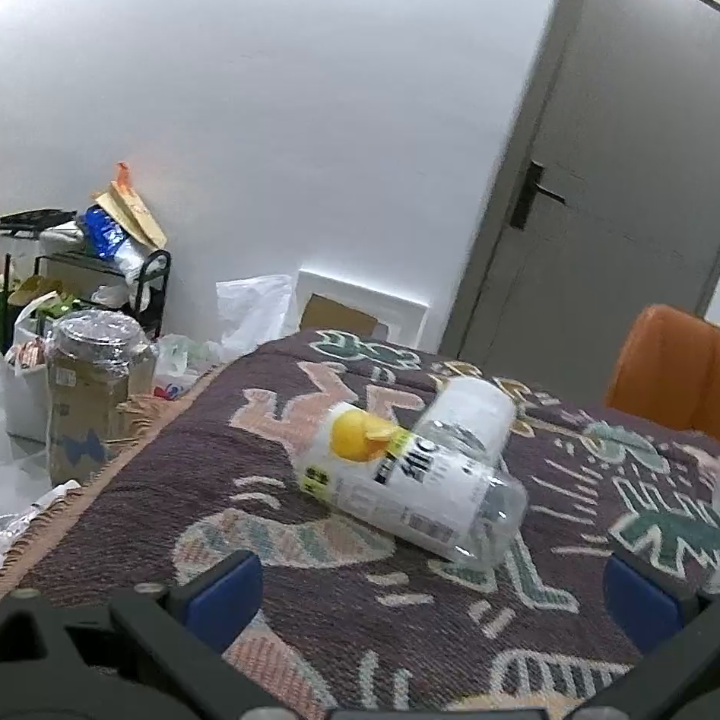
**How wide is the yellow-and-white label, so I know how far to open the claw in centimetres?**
5.7

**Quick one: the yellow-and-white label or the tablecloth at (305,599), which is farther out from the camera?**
yellow-and-white label

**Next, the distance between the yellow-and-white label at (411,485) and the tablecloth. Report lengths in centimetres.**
8.6

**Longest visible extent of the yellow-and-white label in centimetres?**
10.0

